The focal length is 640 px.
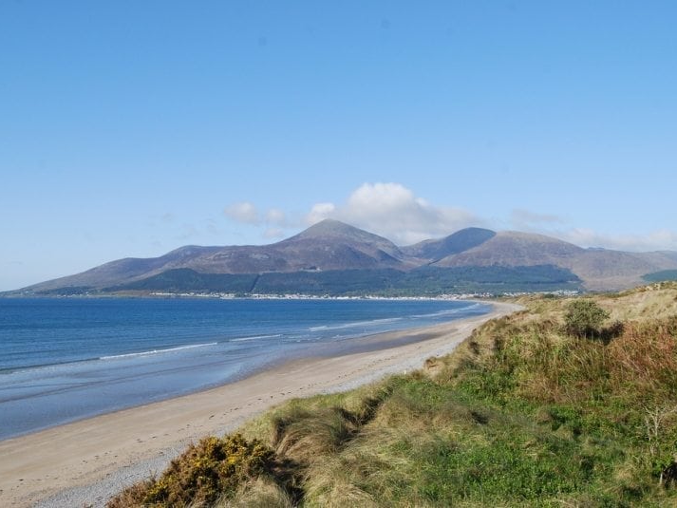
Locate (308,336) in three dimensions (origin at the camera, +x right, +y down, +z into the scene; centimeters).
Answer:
(-303, 822, 6321)

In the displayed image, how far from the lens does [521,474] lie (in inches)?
350

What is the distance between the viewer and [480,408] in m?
13.2

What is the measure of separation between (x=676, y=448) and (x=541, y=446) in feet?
8.29

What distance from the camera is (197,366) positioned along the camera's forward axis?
39296 millimetres

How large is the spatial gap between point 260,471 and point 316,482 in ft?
3.09

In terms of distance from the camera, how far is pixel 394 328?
74.5 meters

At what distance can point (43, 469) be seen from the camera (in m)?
15.7

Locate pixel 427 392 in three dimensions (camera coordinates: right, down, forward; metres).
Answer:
(2.15, 3.35, 15.38)

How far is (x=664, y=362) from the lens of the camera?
15.7 meters

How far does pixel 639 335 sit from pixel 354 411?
8632mm

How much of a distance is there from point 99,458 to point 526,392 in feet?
36.0

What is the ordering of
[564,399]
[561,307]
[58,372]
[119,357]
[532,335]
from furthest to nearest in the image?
[119,357] > [58,372] > [561,307] > [532,335] > [564,399]

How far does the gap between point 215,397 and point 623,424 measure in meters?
17.9

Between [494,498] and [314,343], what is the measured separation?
154ft

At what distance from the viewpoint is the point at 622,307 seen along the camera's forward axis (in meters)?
27.6

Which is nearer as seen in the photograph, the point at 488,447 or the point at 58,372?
the point at 488,447

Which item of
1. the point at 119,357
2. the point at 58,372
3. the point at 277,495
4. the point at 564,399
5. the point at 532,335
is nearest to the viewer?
the point at 277,495

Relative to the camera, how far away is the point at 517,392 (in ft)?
50.3

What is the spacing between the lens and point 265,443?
1141 centimetres

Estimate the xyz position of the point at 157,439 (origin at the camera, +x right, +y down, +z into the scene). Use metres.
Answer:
(-5.32, 5.44, 18.60)

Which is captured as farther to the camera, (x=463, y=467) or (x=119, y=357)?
(x=119, y=357)

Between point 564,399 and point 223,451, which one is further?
point 564,399
